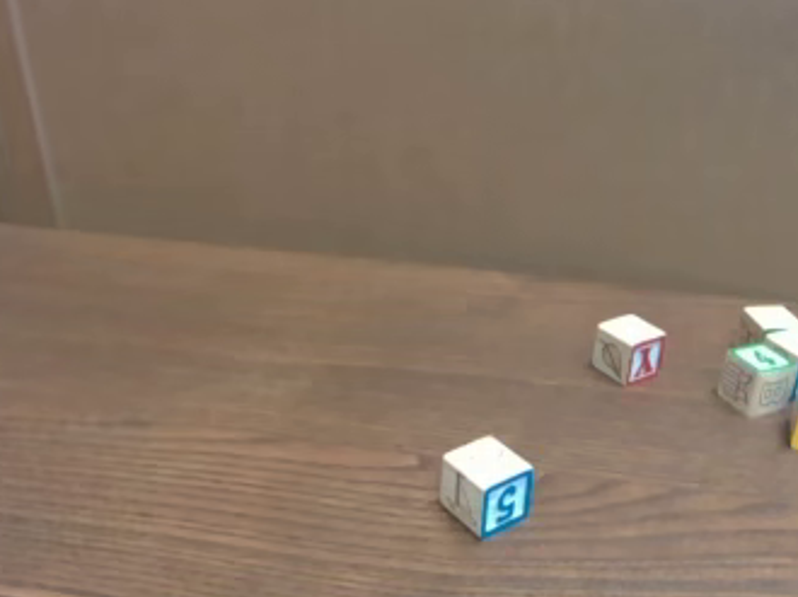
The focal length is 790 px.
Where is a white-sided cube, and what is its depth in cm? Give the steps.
Position in the image: (484, 474)
Edge pixels: (452, 449), (522, 519)
Apparent size = sqrt((522 - 452)^2 + (519 - 449)^2) = 99 px
True size: about 4.5 cm
Distance = focal length * true size / apparent size = 790 * 4.5 / 99 = 35.9 cm
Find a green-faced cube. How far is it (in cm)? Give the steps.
Position in the image: (760, 373)
Edge pixels: (746, 415), (769, 346)
Apparent size = sqrt((769 - 746)^2 + (415 - 346)^2) = 73 px
True size: about 4.2 cm
Distance = focal length * true size / apparent size = 790 * 4.2 / 73 = 45.5 cm
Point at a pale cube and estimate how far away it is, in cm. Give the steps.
Position in the image: (629, 342)
Edge pixels: (593, 349), (663, 349)
Apparent size = 663 - 593 = 70 px
True size: about 4.2 cm
Distance = focal length * true size / apparent size = 790 * 4.2 / 70 = 47.4 cm
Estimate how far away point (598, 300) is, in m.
0.583
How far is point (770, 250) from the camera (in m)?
0.586
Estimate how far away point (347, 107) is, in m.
0.595
